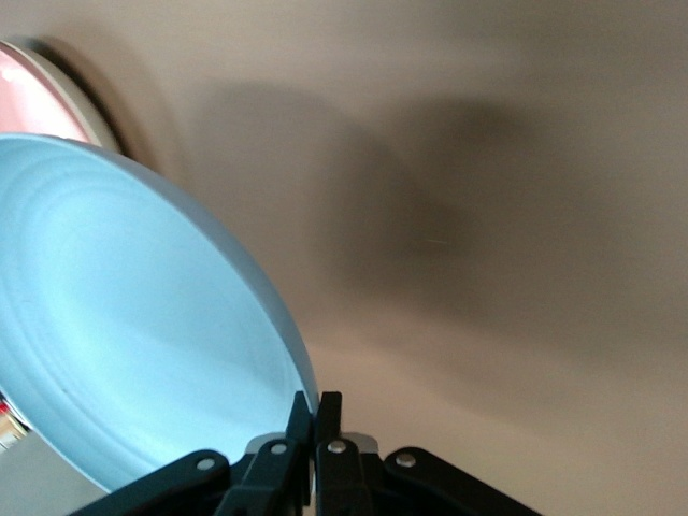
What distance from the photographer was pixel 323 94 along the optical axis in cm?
23.6

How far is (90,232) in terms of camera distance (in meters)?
0.18

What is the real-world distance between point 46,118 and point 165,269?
286 millimetres

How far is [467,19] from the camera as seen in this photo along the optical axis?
0.18 metres

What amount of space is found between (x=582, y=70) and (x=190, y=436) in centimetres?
25.0

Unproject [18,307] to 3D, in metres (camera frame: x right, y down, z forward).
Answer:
(-0.170, 0.025, 0.213)

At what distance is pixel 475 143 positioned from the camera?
0.20 m

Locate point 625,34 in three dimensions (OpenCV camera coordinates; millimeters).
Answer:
(104, -84, 154)

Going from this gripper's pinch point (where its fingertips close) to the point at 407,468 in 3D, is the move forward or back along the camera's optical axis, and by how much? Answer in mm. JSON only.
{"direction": "back", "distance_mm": 59}

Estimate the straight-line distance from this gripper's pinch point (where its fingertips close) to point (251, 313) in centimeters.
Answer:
4.7

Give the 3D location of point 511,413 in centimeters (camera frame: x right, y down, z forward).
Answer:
(11.2, 10.5, 28.2)

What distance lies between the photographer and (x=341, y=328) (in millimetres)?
337

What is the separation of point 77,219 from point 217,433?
0.393ft

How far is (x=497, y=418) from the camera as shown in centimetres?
29.3

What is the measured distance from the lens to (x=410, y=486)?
0.329 feet

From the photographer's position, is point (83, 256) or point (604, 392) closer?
point (83, 256)

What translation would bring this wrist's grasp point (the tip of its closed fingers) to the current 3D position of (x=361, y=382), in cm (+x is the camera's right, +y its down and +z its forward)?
(2.4, 4.6, 19.6)

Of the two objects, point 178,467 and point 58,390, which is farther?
point 58,390

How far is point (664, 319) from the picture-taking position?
0.20 metres

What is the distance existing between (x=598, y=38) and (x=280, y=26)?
6.18 inches

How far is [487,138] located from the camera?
0.20 m

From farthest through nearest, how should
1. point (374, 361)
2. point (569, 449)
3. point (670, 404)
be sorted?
point (374, 361), point (569, 449), point (670, 404)

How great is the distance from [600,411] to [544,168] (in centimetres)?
15.1

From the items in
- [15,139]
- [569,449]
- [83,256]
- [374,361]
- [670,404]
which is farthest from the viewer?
[374,361]

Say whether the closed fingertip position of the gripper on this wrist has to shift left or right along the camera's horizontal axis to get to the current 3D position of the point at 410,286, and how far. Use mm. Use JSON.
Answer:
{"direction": "right", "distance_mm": 53}

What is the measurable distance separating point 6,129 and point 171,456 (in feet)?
1.21

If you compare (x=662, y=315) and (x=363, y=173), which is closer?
(x=662, y=315)
